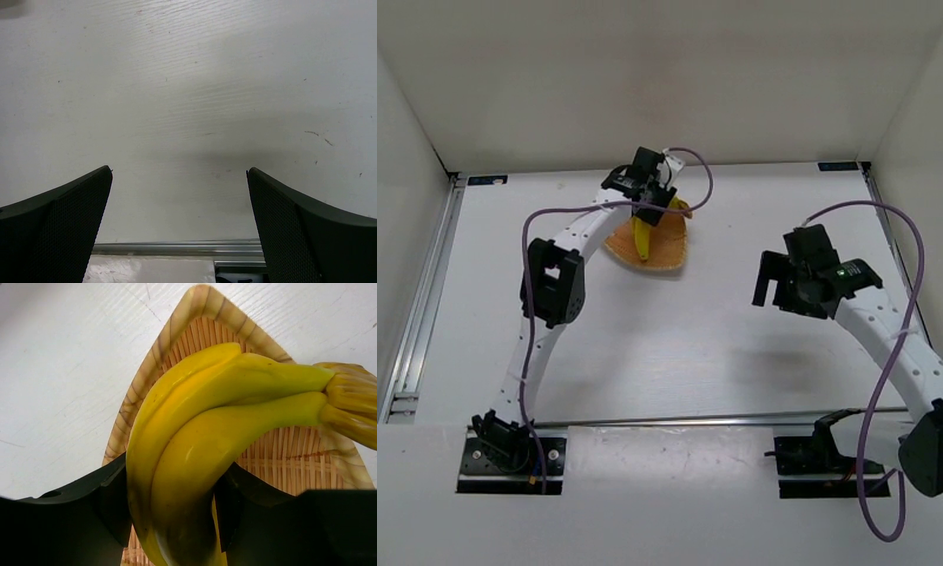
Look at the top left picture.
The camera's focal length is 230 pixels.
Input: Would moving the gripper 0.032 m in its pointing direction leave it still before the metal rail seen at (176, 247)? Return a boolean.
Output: False
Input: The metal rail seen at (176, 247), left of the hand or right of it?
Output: Left
